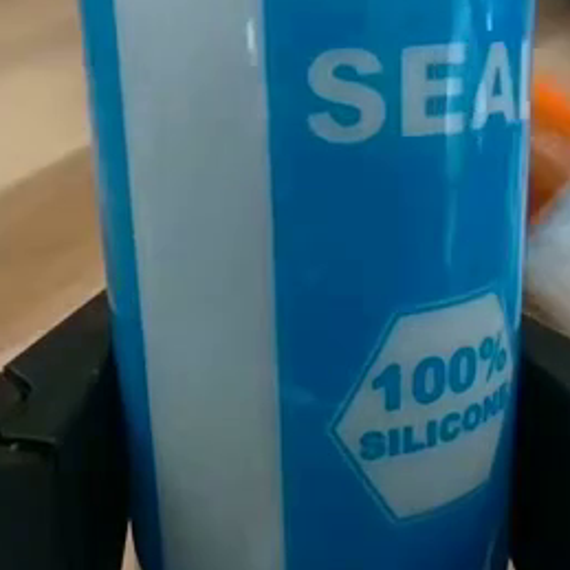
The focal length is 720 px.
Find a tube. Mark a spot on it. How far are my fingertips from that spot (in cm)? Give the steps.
Where the fingertips would meet: pixel (329, 329), depth ≈ 11.0 cm
Tube: pixel (311, 179), depth ≈ 6.0 cm
Forward = object depth - fingertip depth = 6.0 - 11.0 = -5.0 cm
Right of the fingertips ≈ -0.6 cm
Down from the fingertips ≈ -2.1 cm
Total distance = sqrt(forward^2 + right^2 + down^2) = sqrt((-5.0)^2 + (-0.6)^2 + (-2.1)^2) = 5.5 cm
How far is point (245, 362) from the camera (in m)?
0.064
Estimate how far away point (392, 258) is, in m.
0.062
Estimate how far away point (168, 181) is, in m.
0.063
